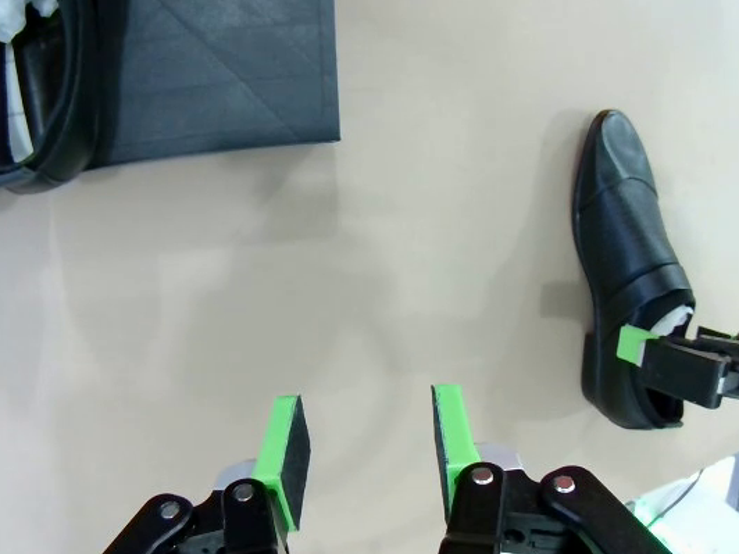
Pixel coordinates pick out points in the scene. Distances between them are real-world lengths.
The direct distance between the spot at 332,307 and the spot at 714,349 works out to 271 mm.
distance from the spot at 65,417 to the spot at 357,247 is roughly 280 mm
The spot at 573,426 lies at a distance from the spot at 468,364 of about 138 mm.
